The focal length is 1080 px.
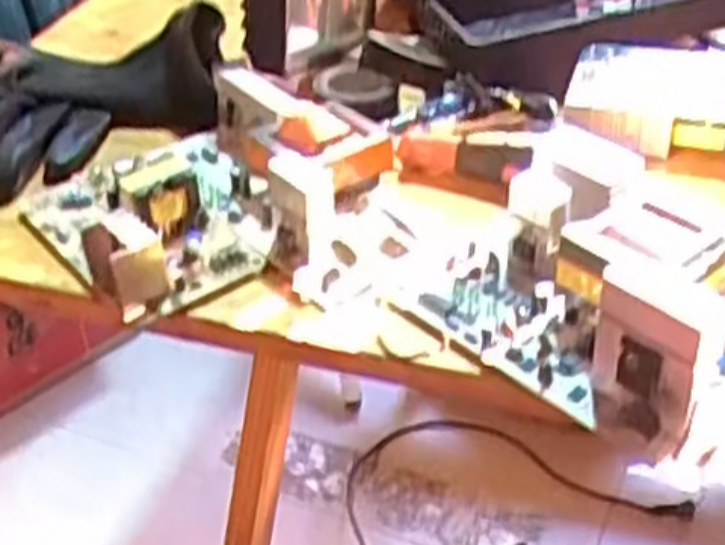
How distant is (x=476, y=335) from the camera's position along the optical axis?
0.43 m

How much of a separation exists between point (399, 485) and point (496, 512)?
0.10 m

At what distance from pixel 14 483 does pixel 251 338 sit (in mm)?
801

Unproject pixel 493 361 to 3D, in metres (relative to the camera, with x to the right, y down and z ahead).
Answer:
(0.052, 0.035, 0.425)

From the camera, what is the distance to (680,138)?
0.54 m

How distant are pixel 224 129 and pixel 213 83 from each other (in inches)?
0.98

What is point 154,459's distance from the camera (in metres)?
1.19

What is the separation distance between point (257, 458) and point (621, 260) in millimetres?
500

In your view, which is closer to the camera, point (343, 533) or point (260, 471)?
point (260, 471)

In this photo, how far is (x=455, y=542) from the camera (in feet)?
3.44

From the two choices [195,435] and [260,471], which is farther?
[195,435]

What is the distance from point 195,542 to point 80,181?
58.7cm

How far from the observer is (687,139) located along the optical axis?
54.2 centimetres

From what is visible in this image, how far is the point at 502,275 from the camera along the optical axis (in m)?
0.46

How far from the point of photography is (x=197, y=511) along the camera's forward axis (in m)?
1.05

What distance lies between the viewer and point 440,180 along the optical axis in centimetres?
53.5

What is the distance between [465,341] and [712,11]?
0.30 meters

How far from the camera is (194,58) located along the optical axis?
22.39 inches

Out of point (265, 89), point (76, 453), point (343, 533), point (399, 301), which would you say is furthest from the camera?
point (76, 453)

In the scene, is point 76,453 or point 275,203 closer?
point 275,203

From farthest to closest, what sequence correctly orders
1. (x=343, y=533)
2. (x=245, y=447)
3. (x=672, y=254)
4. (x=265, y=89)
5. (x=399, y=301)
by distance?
(x=343, y=533), (x=245, y=447), (x=265, y=89), (x=399, y=301), (x=672, y=254)

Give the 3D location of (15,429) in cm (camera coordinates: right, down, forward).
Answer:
(-37.5, 17.0, 117.2)

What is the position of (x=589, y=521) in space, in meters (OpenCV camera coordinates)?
(0.233, 0.255, 1.093)
